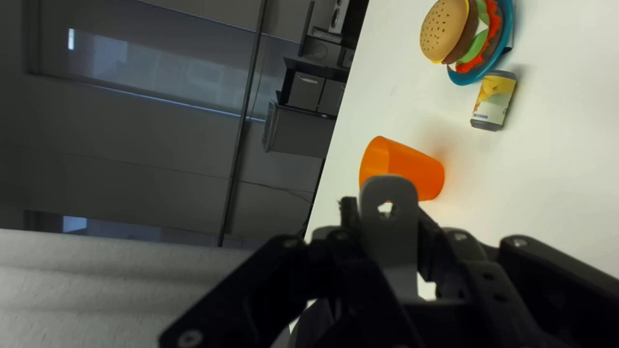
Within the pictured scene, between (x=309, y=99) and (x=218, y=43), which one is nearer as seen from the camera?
(x=309, y=99)

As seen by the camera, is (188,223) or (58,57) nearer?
(58,57)

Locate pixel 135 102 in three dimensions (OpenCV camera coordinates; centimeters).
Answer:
(-157.1, -64.6, 318.4)

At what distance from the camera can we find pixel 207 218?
149.11 inches

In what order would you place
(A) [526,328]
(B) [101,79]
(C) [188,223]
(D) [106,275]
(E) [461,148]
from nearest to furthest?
(A) [526,328]
(E) [461,148]
(D) [106,275]
(B) [101,79]
(C) [188,223]

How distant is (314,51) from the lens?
9.692 ft

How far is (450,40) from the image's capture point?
36.2 centimetres

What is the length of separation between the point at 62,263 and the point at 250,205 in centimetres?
199.5

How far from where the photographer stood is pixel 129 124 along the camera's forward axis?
3.248 meters

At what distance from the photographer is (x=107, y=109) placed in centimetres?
316.1

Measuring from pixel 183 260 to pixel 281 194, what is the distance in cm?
179.9

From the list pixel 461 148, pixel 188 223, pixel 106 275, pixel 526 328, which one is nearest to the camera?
pixel 526 328

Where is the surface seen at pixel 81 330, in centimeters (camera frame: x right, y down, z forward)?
(-107.3, 73.4, 166.6)

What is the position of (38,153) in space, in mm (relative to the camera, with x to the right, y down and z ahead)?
(-2448, -187, 3198)

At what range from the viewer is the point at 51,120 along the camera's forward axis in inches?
122.38

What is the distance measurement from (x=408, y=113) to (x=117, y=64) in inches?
127.49

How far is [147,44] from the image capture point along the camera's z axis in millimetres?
3049

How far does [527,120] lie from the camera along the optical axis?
32.3 centimetres

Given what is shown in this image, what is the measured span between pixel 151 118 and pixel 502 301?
3559 mm

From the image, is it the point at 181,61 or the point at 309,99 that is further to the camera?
the point at 181,61

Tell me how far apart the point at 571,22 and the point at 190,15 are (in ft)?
10.587

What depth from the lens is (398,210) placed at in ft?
0.499

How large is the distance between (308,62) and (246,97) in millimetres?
709
